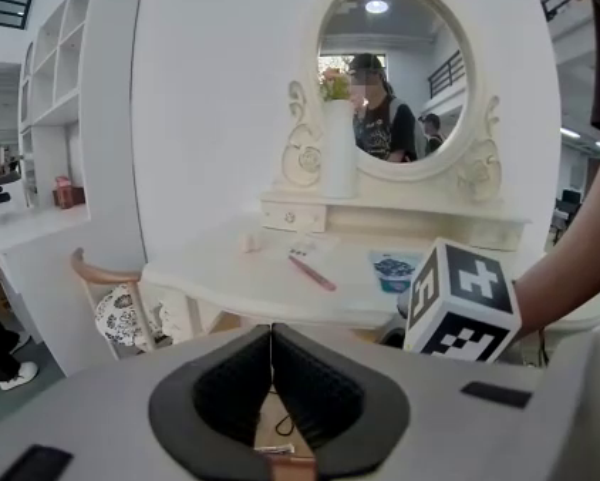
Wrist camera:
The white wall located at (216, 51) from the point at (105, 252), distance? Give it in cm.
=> Just about 89.7 cm.
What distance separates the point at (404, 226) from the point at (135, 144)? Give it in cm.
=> Roughly 110.0 cm.
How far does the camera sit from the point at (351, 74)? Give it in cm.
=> Roughly 41.9 cm from the viewpoint.
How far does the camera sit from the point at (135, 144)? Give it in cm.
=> 72.7 cm.
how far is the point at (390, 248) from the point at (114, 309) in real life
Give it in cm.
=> They're about 92.1 cm apart.
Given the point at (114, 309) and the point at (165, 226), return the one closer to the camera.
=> The point at (114, 309) is the nearer one.
